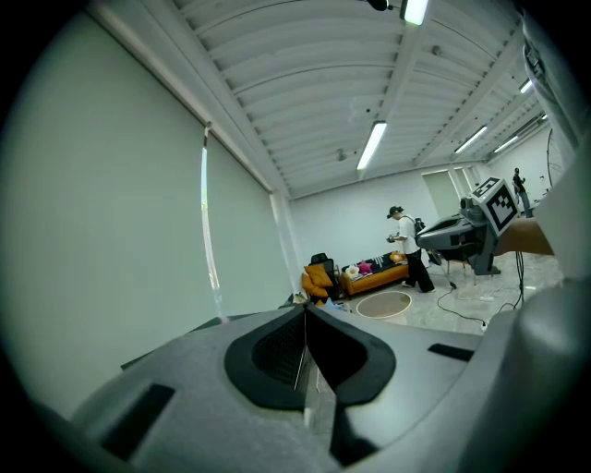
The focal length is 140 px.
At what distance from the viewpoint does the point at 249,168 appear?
1.855 m

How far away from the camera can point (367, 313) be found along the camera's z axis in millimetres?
1558

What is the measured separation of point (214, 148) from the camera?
3.645ft

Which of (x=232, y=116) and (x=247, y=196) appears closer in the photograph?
(x=232, y=116)

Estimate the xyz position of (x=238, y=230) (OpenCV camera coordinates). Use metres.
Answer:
(-0.591, -0.056, 1.278)

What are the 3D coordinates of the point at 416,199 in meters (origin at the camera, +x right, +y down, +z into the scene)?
(3.271, -1.047, 3.197)

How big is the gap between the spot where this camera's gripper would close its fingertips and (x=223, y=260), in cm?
102.9

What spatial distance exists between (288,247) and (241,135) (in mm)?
1884

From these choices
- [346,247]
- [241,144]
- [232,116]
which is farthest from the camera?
[346,247]

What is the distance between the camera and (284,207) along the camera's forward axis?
2.776 metres

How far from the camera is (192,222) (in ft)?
2.440

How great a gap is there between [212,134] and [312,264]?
2.566 meters

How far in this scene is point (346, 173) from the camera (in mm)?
3263

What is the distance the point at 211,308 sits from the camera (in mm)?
706

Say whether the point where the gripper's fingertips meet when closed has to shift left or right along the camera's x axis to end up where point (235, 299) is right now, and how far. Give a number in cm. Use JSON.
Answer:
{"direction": "left", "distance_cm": 49.0}

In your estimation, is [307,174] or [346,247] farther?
[346,247]

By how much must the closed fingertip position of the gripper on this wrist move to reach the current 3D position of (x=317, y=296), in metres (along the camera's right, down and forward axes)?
(0.268, 0.928, 2.070)

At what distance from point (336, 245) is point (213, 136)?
3195 mm

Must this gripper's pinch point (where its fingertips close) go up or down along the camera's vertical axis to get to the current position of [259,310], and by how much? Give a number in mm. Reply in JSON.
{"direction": "down", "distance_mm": 644}

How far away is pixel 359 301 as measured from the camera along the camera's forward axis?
249.5cm

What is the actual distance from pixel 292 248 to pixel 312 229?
1.196 m

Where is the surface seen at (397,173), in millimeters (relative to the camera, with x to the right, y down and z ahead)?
(2784, -1812, 3344)

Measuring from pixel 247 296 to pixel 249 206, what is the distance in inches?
41.97

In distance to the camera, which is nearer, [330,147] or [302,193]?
[330,147]

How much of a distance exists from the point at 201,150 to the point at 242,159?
764 mm

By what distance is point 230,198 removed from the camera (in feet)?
4.129

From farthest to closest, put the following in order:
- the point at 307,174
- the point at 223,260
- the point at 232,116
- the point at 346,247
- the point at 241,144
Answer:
the point at 346,247 > the point at 307,174 > the point at 241,144 > the point at 232,116 > the point at 223,260
